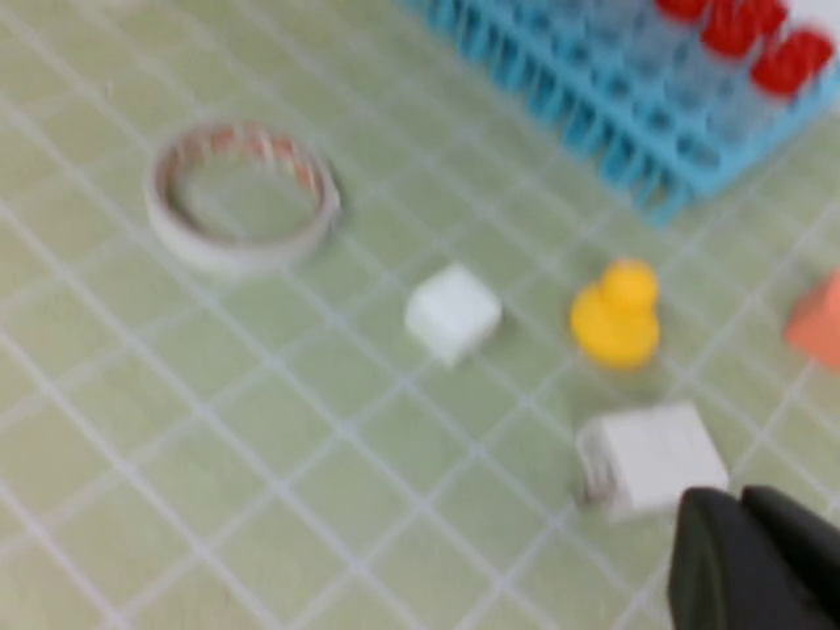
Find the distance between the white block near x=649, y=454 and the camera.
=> Roughly 36.3 centimetres
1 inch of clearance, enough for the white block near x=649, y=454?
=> No
